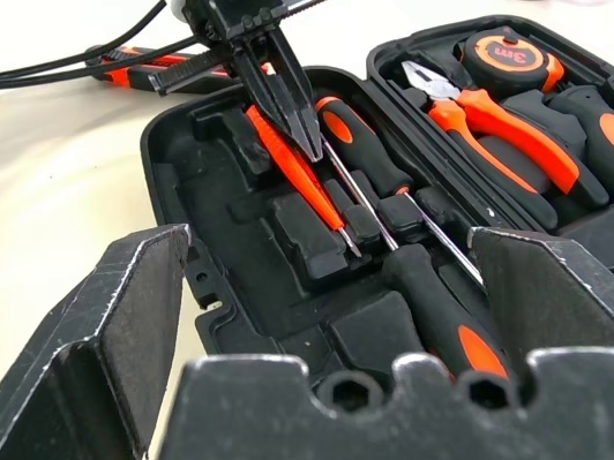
From the lens, pixel column 35, row 236 is about 25.0 cm away.
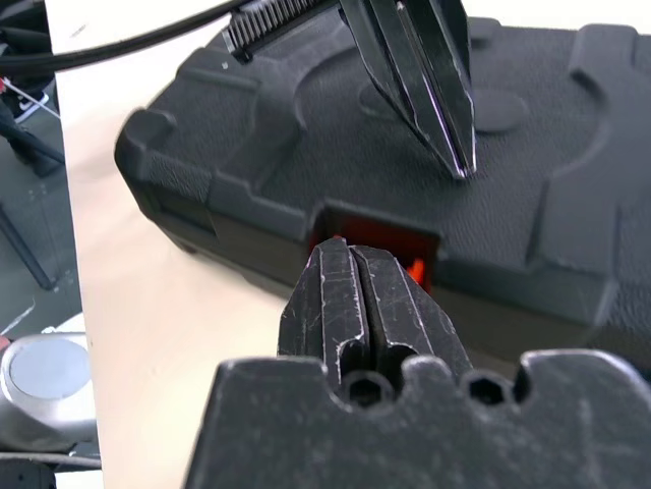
From the lens, pixel column 597, row 125 is about 12.8 cm away.
